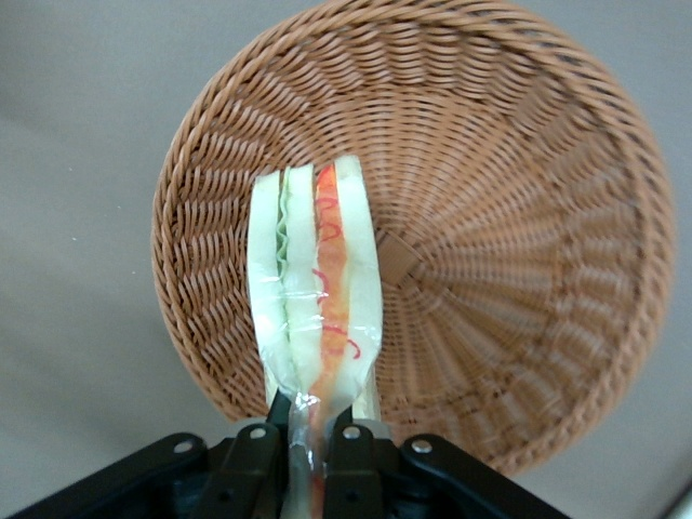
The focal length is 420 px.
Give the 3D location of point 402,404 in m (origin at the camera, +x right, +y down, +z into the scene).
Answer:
(0.038, 0.099, 0.296)

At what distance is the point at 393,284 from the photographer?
0.278 metres

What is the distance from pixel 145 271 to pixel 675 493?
0.424 metres

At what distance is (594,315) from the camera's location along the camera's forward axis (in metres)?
0.246

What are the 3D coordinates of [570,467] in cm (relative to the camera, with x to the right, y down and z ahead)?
(16.5, 15.1, 31.0)

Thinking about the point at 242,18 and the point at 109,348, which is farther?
the point at 109,348

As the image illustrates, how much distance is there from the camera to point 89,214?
31.6 cm

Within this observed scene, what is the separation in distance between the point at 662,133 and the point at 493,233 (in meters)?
0.116

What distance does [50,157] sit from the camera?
31.0cm

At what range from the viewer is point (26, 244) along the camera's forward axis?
1.080 ft

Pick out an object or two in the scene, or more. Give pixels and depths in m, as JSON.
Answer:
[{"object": "wrapped sandwich", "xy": [314, 291], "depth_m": 0.145}]

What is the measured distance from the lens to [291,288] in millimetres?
146

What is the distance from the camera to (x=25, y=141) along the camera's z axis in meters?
0.309

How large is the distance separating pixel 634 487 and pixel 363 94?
33.8 centimetres

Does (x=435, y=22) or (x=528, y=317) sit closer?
(x=435, y=22)

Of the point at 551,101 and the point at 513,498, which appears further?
the point at 551,101

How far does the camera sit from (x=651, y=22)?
24.0 cm

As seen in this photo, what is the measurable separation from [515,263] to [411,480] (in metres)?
0.192
